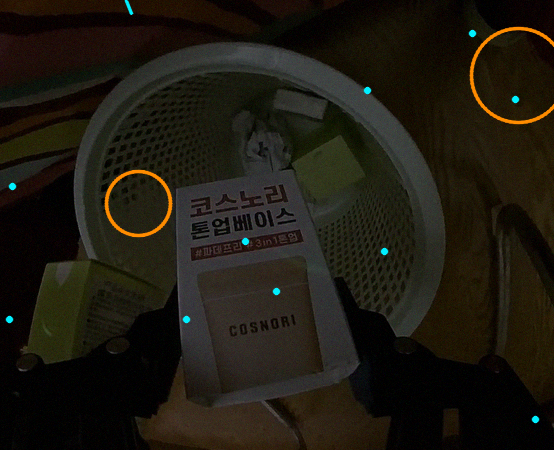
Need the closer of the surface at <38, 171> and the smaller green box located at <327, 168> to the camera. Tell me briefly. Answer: It looks like the surface at <38, 171> is nearer.
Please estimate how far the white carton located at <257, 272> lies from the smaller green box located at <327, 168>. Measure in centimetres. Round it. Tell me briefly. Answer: 22 cm
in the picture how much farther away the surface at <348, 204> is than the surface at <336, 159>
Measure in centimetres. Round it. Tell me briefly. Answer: Roughly 6 cm farther from the camera.
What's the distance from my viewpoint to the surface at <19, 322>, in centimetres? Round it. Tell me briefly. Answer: Roughly 22 cm from the viewpoint.
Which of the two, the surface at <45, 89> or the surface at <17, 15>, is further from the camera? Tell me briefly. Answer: I think the surface at <45, 89>.
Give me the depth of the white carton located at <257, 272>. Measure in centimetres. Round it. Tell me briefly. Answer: Close to 11 cm.
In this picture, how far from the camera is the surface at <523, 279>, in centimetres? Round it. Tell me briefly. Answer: Its depth is about 38 cm.
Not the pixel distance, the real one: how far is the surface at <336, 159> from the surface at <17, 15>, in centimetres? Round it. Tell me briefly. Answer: Estimated: 28 cm.
